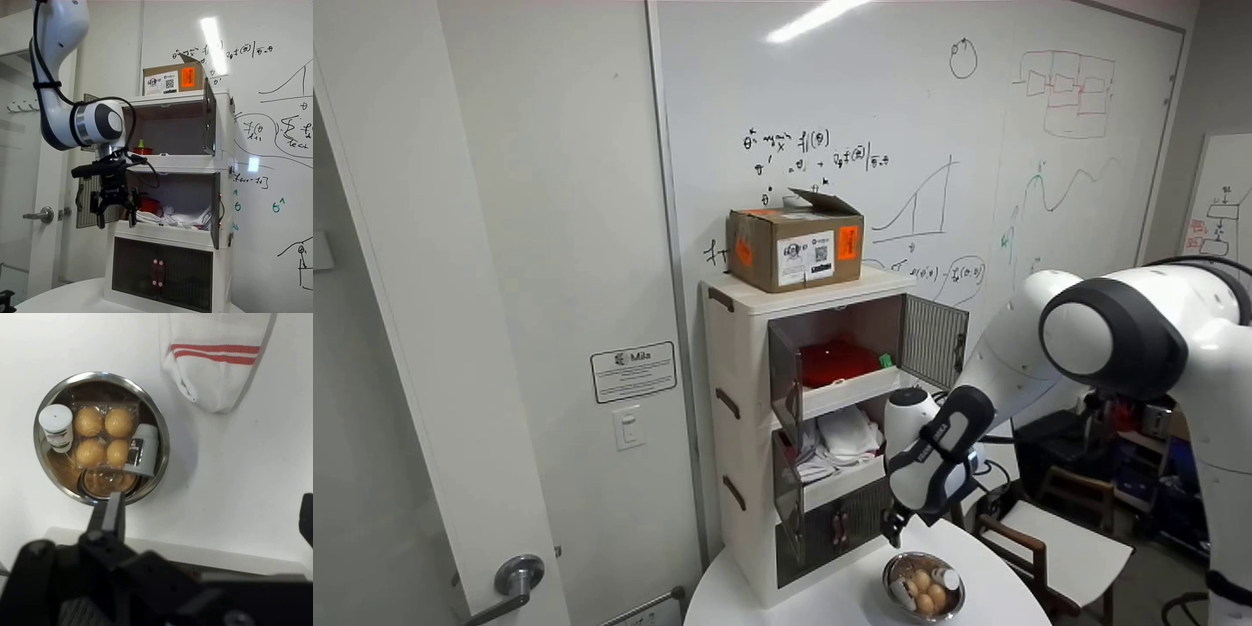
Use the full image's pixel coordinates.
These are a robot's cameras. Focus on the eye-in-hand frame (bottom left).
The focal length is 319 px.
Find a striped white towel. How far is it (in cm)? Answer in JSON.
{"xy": [215, 374], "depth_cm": 43.6}
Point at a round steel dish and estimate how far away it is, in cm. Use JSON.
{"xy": [165, 444], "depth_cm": 46.6}
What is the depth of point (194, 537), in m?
0.570
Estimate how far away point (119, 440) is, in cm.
48.3
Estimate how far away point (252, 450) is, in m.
0.494
